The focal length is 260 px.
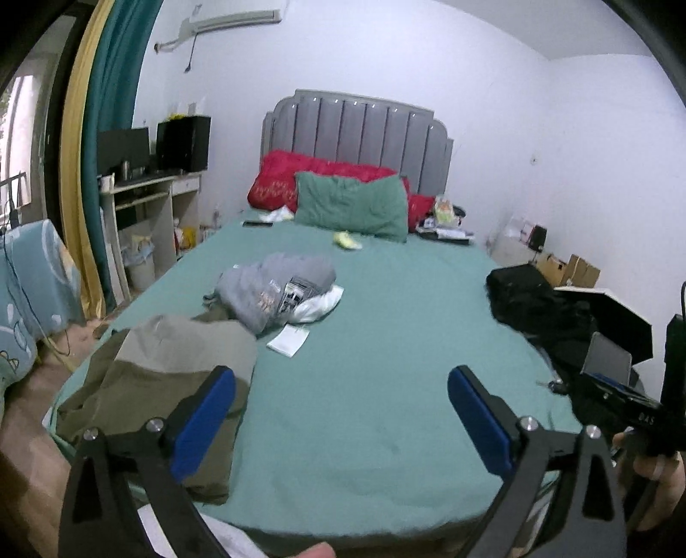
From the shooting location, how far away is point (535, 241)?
204.8 cm

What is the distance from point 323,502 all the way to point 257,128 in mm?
2244

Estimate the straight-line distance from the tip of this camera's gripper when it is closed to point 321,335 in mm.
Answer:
485

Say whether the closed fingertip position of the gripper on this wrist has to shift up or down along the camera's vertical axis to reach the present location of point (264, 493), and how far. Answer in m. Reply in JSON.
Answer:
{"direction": "down", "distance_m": 0.236}

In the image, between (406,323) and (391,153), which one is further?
(391,153)

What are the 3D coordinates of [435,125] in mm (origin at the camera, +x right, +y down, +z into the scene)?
(773, -1377, 1729)

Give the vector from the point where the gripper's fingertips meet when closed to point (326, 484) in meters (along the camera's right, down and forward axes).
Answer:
(-0.020, 0.232, 0.169)

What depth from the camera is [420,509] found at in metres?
0.266

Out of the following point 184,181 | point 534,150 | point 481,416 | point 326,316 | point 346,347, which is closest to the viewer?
point 481,416

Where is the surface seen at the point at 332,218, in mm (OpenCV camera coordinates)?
(-46, -412, 1402)

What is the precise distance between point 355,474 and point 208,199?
2277mm

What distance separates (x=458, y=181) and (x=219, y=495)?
8.218 ft

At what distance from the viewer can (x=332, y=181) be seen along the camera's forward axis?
57.57 inches

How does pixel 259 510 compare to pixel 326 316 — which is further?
pixel 326 316

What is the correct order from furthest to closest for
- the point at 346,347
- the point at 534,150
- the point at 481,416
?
the point at 534,150 → the point at 346,347 → the point at 481,416

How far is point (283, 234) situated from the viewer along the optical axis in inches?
48.78

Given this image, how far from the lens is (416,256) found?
119.4cm

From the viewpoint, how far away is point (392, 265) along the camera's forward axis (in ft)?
3.440

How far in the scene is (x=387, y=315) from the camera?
723 millimetres

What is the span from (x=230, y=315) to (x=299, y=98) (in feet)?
6.165

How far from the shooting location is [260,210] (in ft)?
5.176

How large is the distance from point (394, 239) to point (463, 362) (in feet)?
2.998

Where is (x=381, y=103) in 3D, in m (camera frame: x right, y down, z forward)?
(0.319, -1.486, 1.652)

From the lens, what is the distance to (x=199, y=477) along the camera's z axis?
9.36 inches

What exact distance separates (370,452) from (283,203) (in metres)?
1.488

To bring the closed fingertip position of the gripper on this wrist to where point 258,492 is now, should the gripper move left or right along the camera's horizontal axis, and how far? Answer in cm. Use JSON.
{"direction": "left", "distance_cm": 11.2}

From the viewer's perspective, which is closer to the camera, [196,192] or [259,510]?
[259,510]
